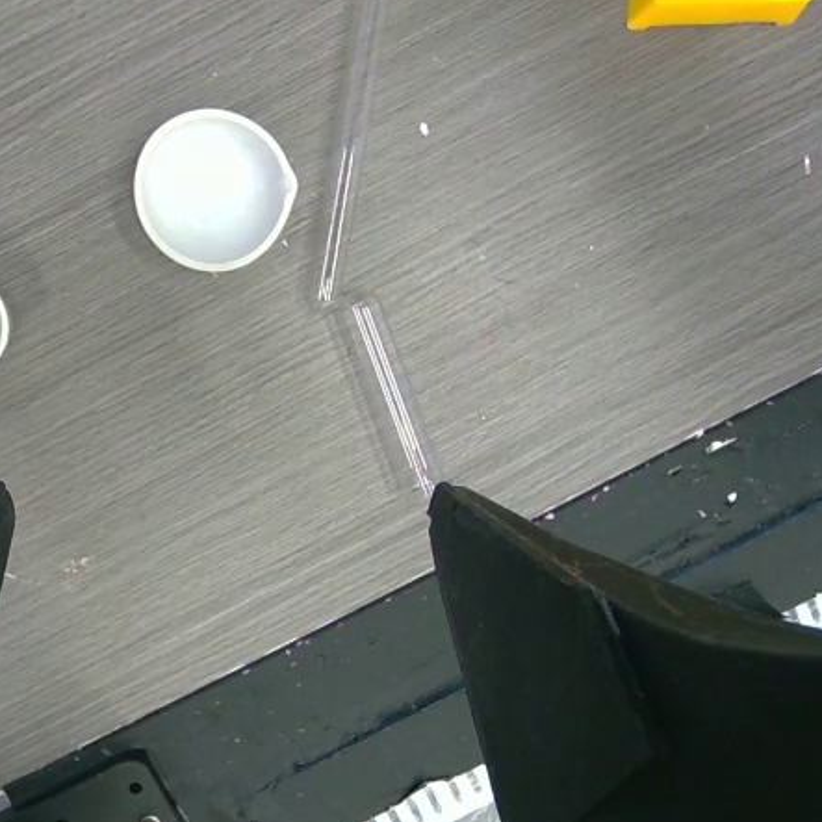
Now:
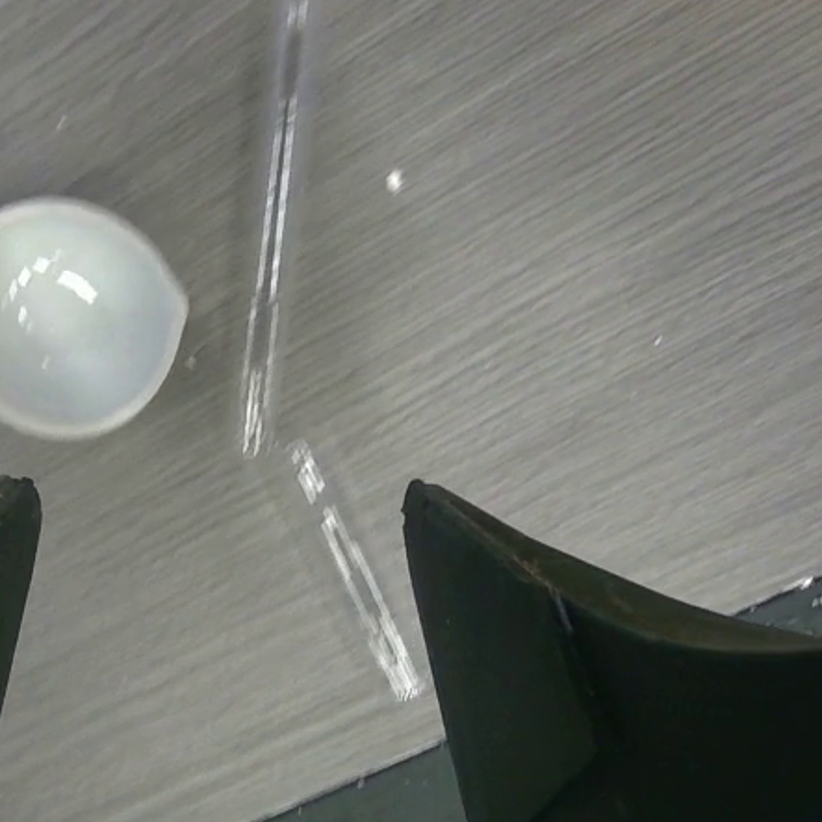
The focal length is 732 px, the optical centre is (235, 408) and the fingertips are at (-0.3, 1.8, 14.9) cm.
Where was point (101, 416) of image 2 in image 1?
[229, 260]
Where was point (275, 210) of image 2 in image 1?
[353, 137]
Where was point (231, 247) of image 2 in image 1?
[318, 164]
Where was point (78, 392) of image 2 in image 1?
[216, 243]
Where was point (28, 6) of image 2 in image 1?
[201, 1]
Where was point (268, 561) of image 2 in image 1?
[328, 398]
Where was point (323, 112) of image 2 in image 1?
[381, 82]
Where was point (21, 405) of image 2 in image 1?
[177, 247]
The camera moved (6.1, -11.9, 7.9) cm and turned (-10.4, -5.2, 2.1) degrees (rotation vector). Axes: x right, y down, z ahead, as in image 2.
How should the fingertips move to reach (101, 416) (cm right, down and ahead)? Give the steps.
In image 1: (229, 260)
Lens distortion: small
Corrected for the turn = (229, 260) rotated by (10.4, 5.2, -2.1) degrees = (289, 113)
Disparity in y = 113 - 416 = -303 px
Pixels from centre = 113 - 408 = -295 px
Depth = (focal length × move down - pixels from centre × move ahead) / disparity = (732 × (-11.9) - (-295) × 7.9) / (-303) = (-8710.8 - (-2330.5)) / (-303) = -6380.3 / (-303) = 21.1 cm
Right of the camera = (x - centre x) × depth / focal length = (101 - 235) × 21.1 / 732 = -3.9 cm
Down from the camera = (y - centre y) × depth / focal length = (416 - 408) × 21.1 / 732 = 0.2 cm
From the fingertips = (right, down, depth) - fingertips = (-3.9, 0.2, 21.1) - (-0.3, 1.8, 14.9) = (-3.6, -1.6, 6.2) cm
If I closed now, would that point be between the fingertips? no
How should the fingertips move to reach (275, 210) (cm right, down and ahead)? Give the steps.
In image 1: (353, 137)
Lens distortion: small
Corrected for the turn = (353, 137) rotated by (10.4, 5.2, -2.1) degrees = (423, -40)
Disparity in y = -40 - 210 = -250 px
Pixels from centre = -40 - 408 = -448 px
Depth = (focal length × move down - pixels from centre × move ahead) / disparity = (732 × (-11.9) - (-448) × 7.9) / (-250) = (-8710.8 - (-3539.2)) / (-250) = -5171.6 / (-250) = 20.7 cm
Right of the camera = (x - centre x) × depth / focal length = (275 - 235) × 20.7 / 732 = 1.1 cm
Down from the camera = (y - centre y) × depth / focal length = (210 - 408) × 20.7 / 732 = -5.6 cm
From the fingertips = (right, down, depth) - fingertips = (1.1, -5.6, 20.7) - (-0.3, 1.8, 14.9) = (1.4, -7.4, 5.8) cm
If I closed now, would that point be between the fingertips? no
